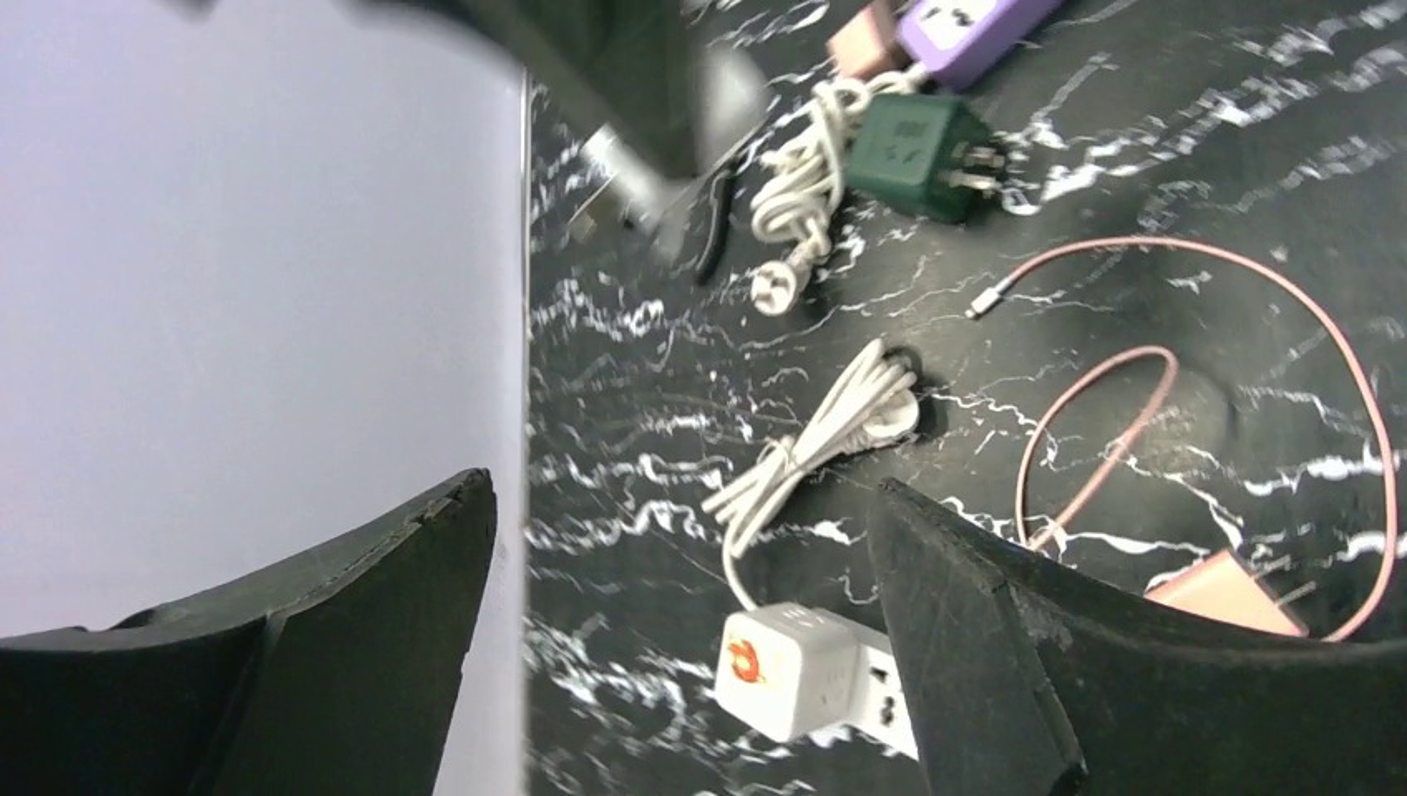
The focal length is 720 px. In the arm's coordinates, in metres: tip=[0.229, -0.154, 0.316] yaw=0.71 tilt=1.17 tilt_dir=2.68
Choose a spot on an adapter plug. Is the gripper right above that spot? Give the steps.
Adapter plug: pixel (925, 165)
Spot straight below the gripper: (1081, 497)
Offset right in the picture ≈ -0.050 m
Offset up in the picture ≈ 0.178 m
Picture right, in the arm's axes = (cos(yaw), sin(yaw)) = (cos(0.71), sin(0.71)) = (0.758, 0.652)
Picture up, in the arm's axes = (-sin(yaw), cos(yaw)) = (-0.652, 0.758)
Move = offset right × picture right + offset up × picture up = -0.050 × (0.758, 0.652) + 0.178 × (-0.652, 0.758) = (-0.154, 0.102) m
New position = tip + move = (0.229, -0.154) + (-0.154, 0.102) = (0.075, -0.052) m
Distance to move = √((-0.154)² + 0.102²) = 0.185 m
Lined up (within 0.02 m)? 0.185 ≥ 0.02, so no
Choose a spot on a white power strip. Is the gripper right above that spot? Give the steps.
White power strip: pixel (808, 675)
Spot straight below the gripper: (1081, 497)
Offset right in the picture ≈ -0.119 m
Offset up in the picture ≈ -0.094 m
Picture right, in the arm's axes = (cos(yaw), sin(yaw)) = (cos(0.71), sin(0.71)) = (0.758, 0.652)
Picture up, in the arm's axes = (-sin(yaw), cos(yaw)) = (-0.652, 0.758)
Move = offset right × picture right + offset up × picture up = -0.119 × (0.758, 0.652) + (-0.094) × (-0.652, 0.758) = (-0.029, -0.149) m
New position = tip + move = (0.229, -0.154) + (-0.029, -0.149) = (0.200, -0.303) m
Distance to move = √((-0.029)² + (-0.149)²) = 0.152 m
Lined up (within 0.02 m)? 0.152 ≥ 0.02, so no
